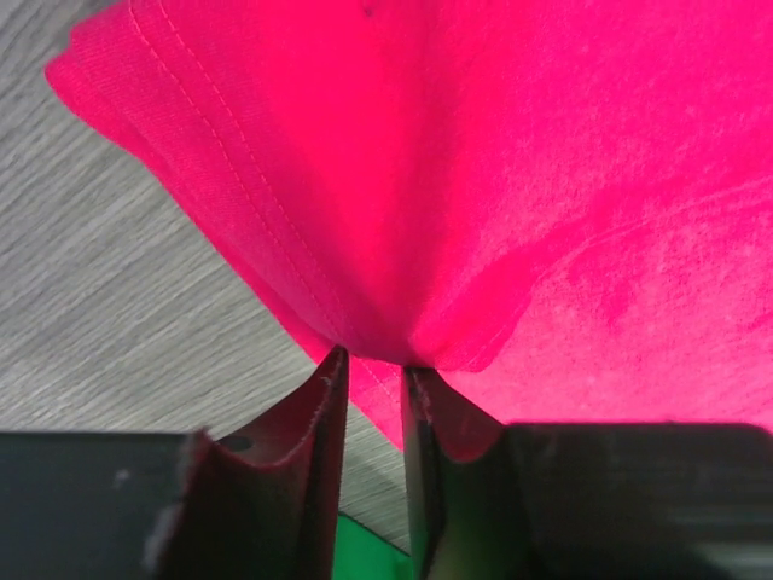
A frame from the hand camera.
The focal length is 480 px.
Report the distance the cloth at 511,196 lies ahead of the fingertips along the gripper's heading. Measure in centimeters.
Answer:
1.3 cm
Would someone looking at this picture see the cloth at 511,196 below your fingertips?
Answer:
no
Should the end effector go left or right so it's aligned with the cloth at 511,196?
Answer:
right
